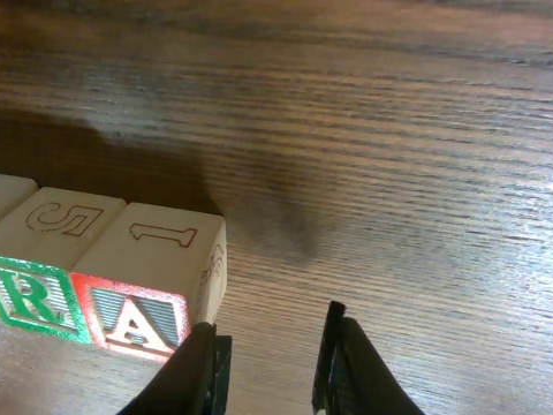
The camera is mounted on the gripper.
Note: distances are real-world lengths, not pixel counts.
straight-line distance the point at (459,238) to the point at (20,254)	11 cm
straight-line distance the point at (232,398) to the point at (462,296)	11 cm
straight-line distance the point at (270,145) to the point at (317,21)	3 cm
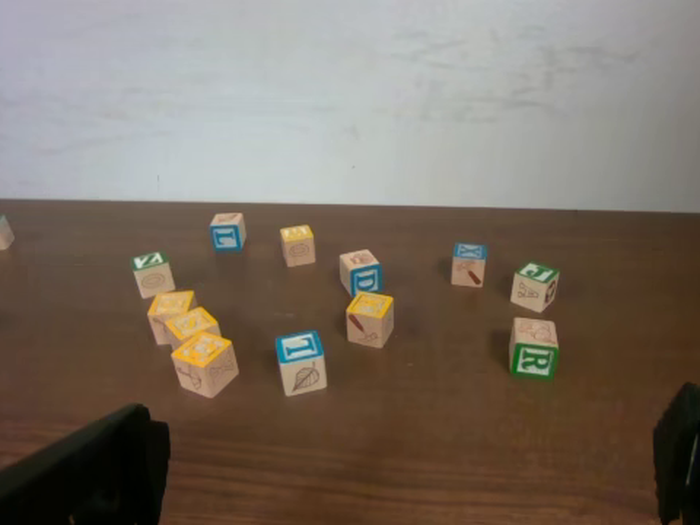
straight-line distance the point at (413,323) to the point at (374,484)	16 cm
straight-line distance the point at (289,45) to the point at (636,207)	48 cm
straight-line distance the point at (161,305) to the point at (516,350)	28 cm
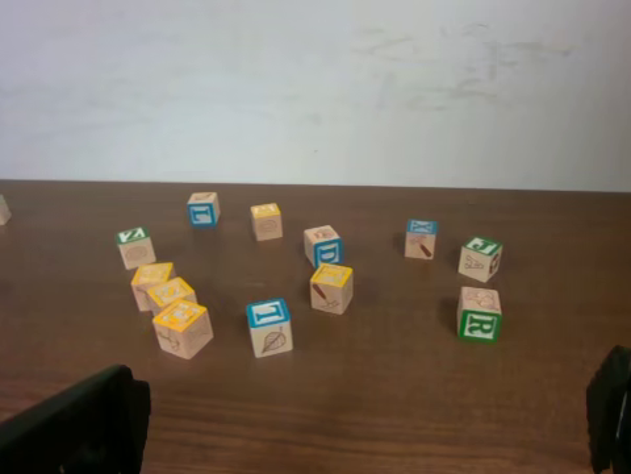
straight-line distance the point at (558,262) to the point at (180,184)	52 cm
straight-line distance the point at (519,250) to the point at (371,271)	17 cm
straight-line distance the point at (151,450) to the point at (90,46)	53 cm
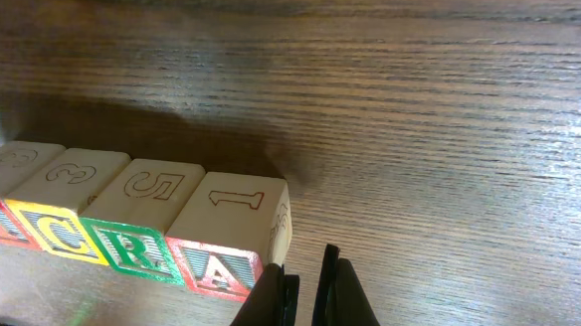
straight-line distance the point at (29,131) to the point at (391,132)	14 cm
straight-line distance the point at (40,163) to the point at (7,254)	16 cm
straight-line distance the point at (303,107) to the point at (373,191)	4 cm
